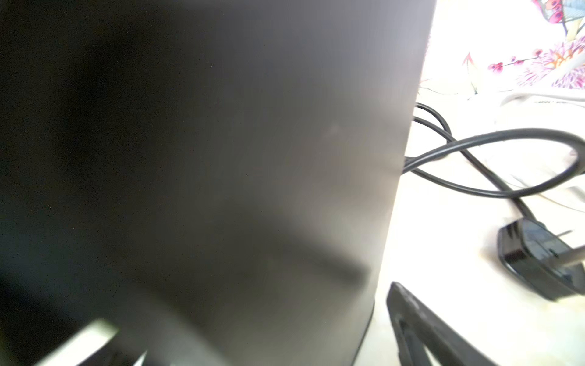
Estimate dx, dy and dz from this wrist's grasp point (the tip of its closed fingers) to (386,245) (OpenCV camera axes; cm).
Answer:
(9.3, 0.9, 9.5)

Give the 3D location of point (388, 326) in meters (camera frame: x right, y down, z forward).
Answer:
(0.075, 0.103, 0.149)

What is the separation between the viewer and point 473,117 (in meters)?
0.290

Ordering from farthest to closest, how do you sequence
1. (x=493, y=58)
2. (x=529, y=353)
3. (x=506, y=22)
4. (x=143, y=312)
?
(x=493, y=58)
(x=506, y=22)
(x=529, y=353)
(x=143, y=312)

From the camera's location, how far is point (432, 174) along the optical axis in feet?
0.771

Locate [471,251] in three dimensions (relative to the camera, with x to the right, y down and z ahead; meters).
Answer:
(0.157, 0.060, 0.172)

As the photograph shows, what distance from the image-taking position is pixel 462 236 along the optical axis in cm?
18.2

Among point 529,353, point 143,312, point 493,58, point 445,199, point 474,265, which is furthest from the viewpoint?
point 493,58

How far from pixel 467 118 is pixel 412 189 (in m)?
0.162

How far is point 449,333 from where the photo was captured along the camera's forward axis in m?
0.064

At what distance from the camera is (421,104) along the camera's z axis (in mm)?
332

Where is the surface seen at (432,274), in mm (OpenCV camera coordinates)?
(120, 75, 167)

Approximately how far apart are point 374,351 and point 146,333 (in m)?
0.151

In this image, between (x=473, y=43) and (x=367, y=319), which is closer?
(x=367, y=319)

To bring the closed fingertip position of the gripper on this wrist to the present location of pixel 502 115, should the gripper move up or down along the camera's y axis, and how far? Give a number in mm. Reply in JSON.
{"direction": "up", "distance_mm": 127}

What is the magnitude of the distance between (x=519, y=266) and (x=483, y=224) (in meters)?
0.042

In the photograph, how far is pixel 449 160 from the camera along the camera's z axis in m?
0.244

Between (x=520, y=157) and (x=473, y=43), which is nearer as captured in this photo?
(x=520, y=157)

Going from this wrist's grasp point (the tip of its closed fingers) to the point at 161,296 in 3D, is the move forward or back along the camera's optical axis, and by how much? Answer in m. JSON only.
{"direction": "back", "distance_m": 0.042}

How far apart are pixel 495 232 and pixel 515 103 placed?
23.5 centimetres

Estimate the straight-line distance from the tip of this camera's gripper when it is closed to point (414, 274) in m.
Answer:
0.132

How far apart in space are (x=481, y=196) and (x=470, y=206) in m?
0.018

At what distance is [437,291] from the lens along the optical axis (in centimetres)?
15.8

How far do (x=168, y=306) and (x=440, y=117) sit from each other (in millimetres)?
375

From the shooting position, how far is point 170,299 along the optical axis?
54 mm

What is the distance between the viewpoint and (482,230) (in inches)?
7.19
